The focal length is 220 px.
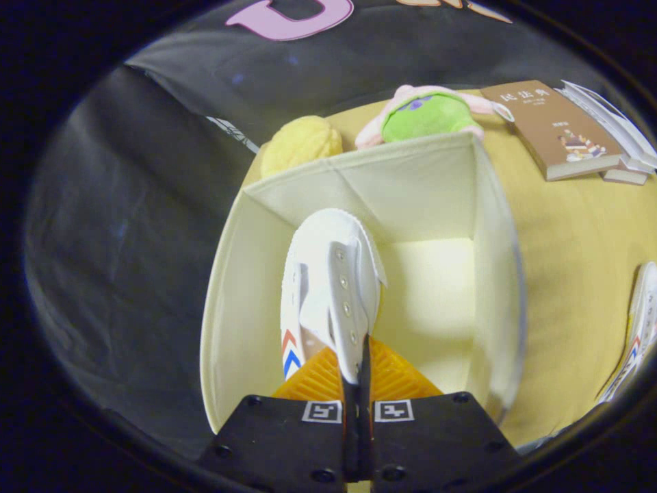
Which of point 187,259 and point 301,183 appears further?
point 187,259

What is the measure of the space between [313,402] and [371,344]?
6.7 cm

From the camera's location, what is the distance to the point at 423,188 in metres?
0.157

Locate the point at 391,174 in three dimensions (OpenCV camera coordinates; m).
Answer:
(0.044, -0.059, 0.148)

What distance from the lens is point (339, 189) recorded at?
0.177m

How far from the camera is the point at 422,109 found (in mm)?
208

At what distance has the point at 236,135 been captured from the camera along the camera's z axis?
677 mm

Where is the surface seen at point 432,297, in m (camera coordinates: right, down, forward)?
(0.115, 0.065, 0.225)

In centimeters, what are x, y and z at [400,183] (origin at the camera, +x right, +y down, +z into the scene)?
(5.2, -5.5, 15.7)

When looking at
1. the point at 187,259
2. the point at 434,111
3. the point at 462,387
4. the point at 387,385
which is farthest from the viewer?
the point at 187,259

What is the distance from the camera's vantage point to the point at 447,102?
0.631 feet

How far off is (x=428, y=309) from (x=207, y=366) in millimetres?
232

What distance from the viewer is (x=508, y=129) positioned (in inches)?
8.97

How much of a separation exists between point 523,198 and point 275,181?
0.289 meters

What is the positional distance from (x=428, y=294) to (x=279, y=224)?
0.185 m

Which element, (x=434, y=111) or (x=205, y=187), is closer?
(x=434, y=111)

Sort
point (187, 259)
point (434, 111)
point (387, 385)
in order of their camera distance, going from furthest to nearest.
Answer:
point (187, 259), point (434, 111), point (387, 385)

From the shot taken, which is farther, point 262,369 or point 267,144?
point 267,144

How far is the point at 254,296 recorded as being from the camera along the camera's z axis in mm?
196

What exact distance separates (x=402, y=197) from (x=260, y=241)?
0.447 feet

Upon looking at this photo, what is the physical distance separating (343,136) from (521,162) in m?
0.347

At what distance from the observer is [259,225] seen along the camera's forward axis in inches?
8.17

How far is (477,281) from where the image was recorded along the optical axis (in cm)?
19.4
